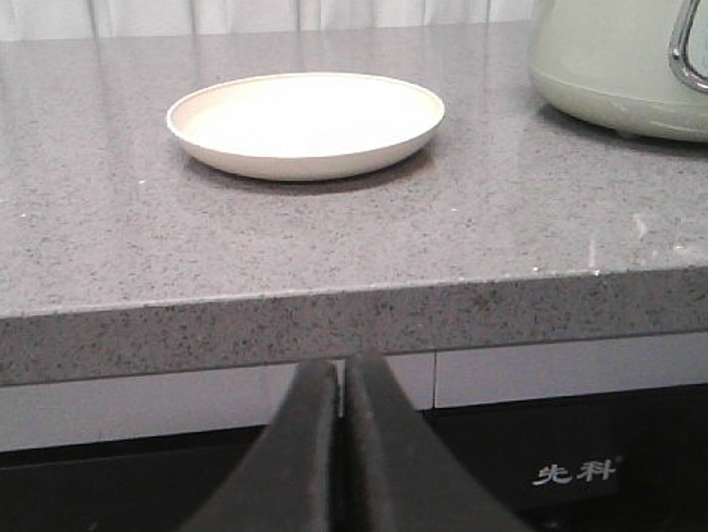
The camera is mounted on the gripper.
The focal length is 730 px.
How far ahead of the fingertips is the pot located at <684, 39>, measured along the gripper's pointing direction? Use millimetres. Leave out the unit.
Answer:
358
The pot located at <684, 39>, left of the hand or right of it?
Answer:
right
